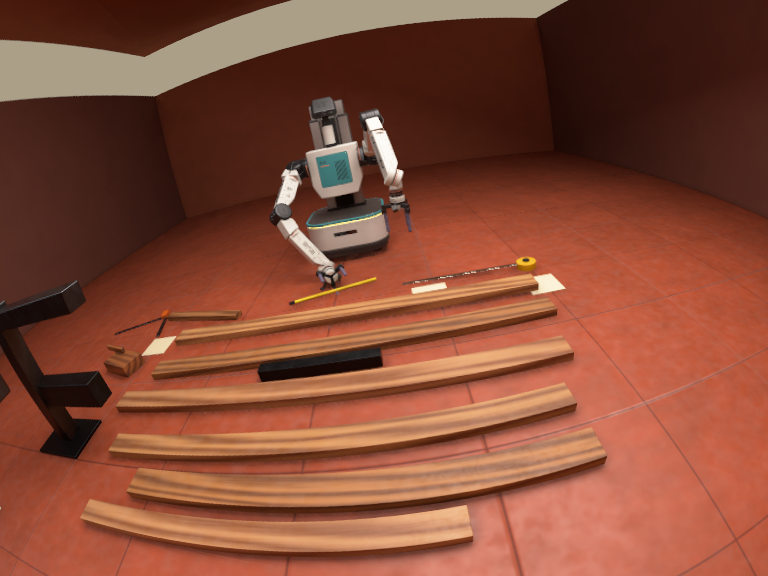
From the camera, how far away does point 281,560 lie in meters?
0.619

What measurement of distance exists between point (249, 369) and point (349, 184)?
126.2 centimetres

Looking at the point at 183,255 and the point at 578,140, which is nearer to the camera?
the point at 183,255

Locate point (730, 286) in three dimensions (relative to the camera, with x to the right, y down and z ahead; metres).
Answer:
(1.590, -0.007, 1.127)

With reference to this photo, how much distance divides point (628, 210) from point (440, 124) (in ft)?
12.392

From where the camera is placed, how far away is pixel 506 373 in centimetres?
105.1

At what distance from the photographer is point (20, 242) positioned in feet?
7.545

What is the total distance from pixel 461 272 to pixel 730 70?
2927 millimetres

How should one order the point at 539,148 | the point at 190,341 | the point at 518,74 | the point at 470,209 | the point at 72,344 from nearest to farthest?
the point at 190,341, the point at 72,344, the point at 470,209, the point at 518,74, the point at 539,148

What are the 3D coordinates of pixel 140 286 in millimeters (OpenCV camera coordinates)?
(-2115, -13, 2668)

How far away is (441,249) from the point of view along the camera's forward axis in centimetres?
209.7

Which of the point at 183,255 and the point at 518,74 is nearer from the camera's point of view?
the point at 183,255

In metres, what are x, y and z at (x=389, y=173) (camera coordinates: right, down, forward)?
(0.024, -0.507, 1.555)

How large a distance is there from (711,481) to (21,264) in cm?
475.5

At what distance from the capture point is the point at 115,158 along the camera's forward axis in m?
3.891

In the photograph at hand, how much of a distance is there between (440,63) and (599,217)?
13.344 feet

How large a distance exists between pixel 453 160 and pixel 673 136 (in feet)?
11.420

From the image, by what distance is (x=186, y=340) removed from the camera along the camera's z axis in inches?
61.89

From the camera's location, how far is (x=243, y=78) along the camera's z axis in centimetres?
483.9

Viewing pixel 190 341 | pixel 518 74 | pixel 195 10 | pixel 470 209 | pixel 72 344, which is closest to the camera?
pixel 190 341

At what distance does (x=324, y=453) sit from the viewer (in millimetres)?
880

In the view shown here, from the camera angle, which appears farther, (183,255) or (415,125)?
(415,125)

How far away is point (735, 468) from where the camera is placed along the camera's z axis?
504 mm
